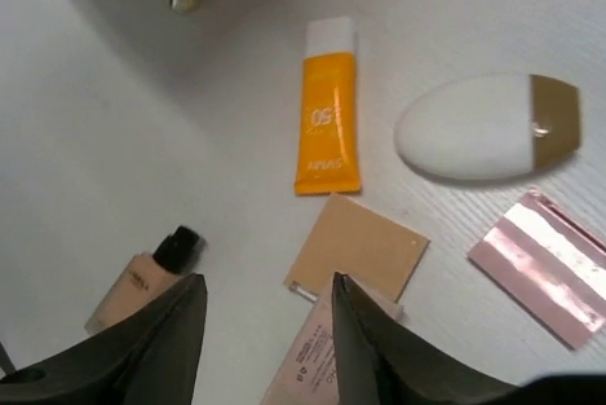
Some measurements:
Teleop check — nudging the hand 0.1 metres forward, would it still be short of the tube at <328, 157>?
Yes
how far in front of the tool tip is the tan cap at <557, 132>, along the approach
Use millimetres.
128 millimetres
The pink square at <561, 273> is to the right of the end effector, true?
Yes
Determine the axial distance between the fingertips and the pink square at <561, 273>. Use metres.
0.069 metres
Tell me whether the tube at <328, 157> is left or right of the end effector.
Right
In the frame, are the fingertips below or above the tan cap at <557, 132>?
Below
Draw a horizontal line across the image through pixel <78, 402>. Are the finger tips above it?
Yes
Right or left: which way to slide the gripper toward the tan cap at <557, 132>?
Right
